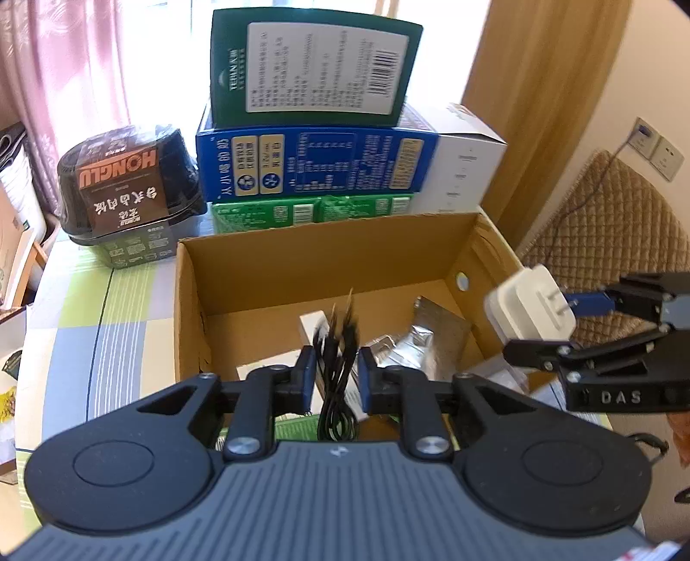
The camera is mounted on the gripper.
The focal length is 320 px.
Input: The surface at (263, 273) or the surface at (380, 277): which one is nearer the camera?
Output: The surface at (263, 273).
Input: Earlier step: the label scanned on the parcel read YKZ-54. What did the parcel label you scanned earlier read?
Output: YKZ-54
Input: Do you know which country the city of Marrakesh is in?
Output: Morocco
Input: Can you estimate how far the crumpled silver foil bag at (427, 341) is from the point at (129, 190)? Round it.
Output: 36 centimeters.
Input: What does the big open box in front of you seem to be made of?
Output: It seems to be made of brown cardboard.
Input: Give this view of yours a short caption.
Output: Sorting chargers and cables at a table
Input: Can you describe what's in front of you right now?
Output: An open box with assorted items inside, including a bundled black cable and a shiny silver packet, sits on a table with a checked cloth. Behind it are stacked packages and a dark plastic container, with a window and a pink curtain further back. On the right, another black gripper is holding a white plug adapter.
